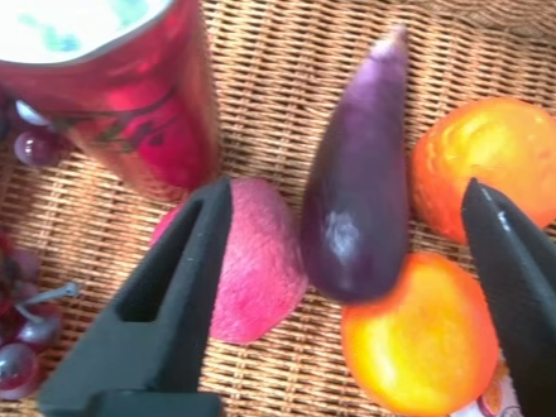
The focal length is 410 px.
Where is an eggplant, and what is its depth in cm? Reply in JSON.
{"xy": [353, 234], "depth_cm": 16.3}
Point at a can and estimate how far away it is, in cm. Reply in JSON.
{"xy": [92, 47], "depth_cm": 8.8}
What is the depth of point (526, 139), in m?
0.182
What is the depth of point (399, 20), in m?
0.260
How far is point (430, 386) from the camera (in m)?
0.172
